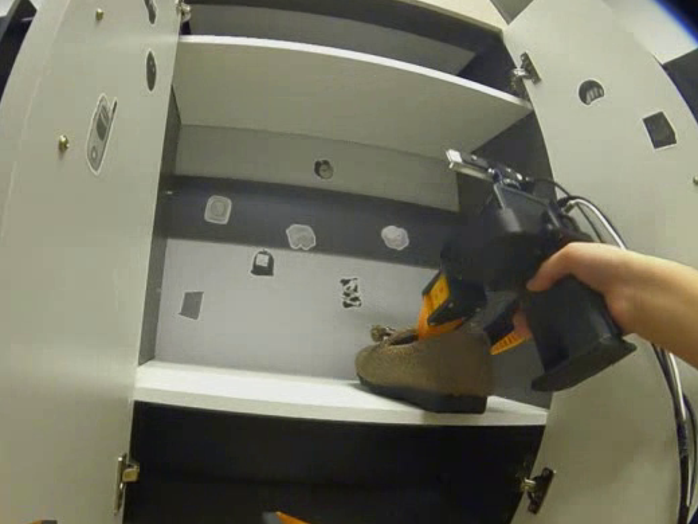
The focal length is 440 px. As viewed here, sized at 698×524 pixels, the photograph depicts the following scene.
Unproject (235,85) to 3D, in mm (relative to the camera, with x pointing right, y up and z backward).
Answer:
(-138, 301, -580)

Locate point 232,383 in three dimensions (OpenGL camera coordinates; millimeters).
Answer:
(-119, -147, -426)

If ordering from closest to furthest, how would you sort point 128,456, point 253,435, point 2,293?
1. point 2,293
2. point 128,456
3. point 253,435

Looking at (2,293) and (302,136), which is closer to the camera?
(2,293)

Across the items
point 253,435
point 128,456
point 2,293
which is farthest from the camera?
point 253,435

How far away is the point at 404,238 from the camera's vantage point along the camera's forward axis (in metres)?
0.74

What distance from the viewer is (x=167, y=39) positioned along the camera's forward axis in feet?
1.21

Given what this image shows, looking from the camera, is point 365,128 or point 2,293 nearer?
point 2,293

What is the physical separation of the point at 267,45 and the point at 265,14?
202 mm

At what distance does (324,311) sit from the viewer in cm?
68.4

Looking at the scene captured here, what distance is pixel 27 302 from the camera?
0.12 meters

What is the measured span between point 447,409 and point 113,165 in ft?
1.18

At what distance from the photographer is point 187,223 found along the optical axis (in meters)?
0.65

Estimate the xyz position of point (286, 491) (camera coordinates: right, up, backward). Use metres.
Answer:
(-0.063, -0.364, -0.530)

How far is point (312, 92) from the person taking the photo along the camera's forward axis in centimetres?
60.4

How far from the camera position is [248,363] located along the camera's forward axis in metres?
0.64

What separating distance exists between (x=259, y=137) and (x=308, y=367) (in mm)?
437

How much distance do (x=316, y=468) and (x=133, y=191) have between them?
542mm

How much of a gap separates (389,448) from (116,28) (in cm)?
69.4

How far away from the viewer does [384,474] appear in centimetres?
63.2

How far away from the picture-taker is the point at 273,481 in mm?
566

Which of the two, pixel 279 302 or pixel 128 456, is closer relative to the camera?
pixel 128 456

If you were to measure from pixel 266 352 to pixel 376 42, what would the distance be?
0.65 m
